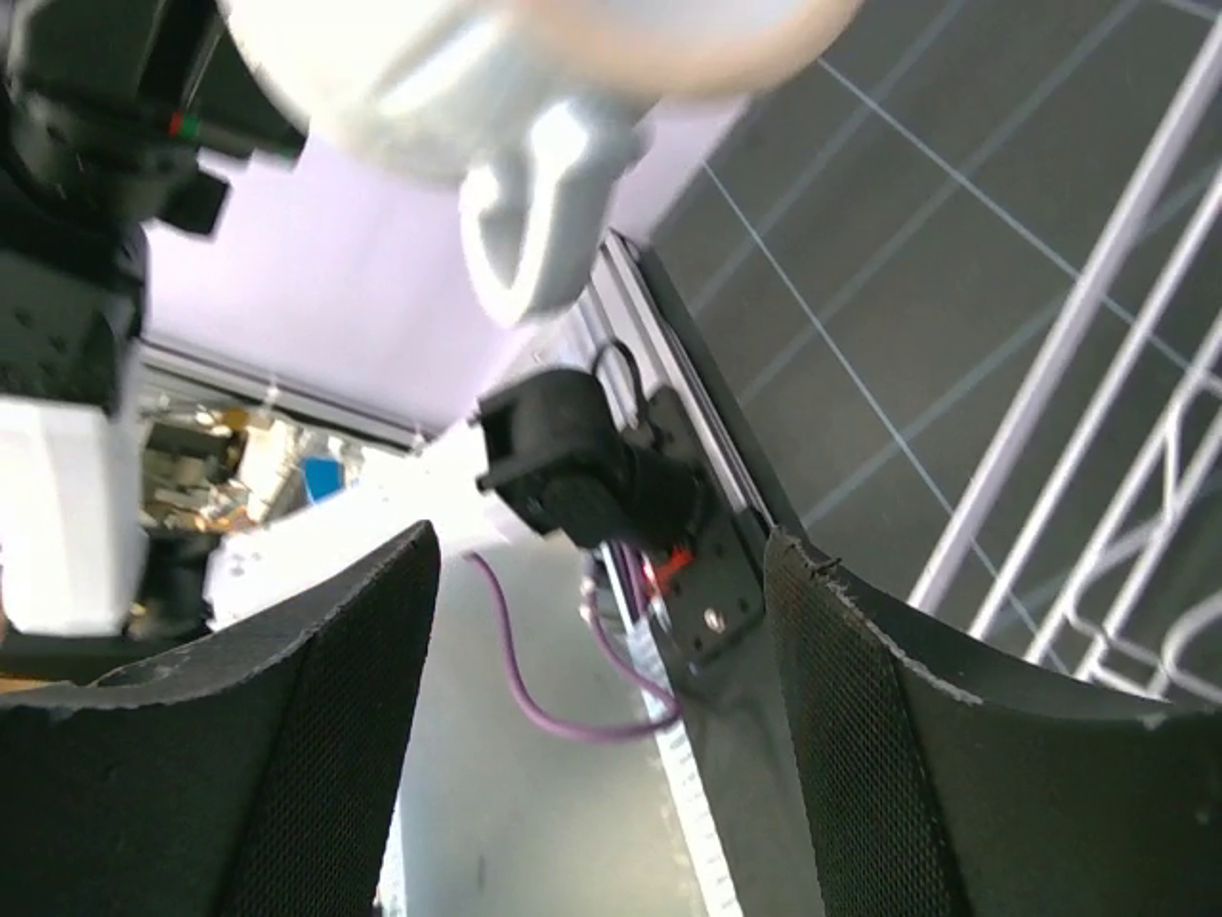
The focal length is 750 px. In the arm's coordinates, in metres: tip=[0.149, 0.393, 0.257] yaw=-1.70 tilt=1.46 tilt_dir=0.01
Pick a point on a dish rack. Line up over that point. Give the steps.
Dish rack: at (1121, 660)
Going straight down, the gripper lands at: (1092, 706)
Error right in the image ≈ 0.014 m
Error up in the image ≈ 0.015 m
Image right, in the arm's axes = (cos(yaw), sin(yaw)) = (cos(-1.70), sin(-1.70)) = (-0.129, -0.992)
Image up, in the arm's axes = (-sin(yaw), cos(yaw)) = (0.992, -0.129)
Move = error right * image right + error up * image up = 0.014 * (-0.129, -0.992) + 0.015 * (0.992, -0.129) = (0.013, -0.016) m
Goal = tip + move = (0.149, 0.393) + (0.013, -0.016) = (0.162, 0.377) m
Distance to move = sqrt(0.013^2 + (-0.016)^2) = 0.021 m
Lined up before moving (within 0.02 m)? 0.021 >= 0.02, so no
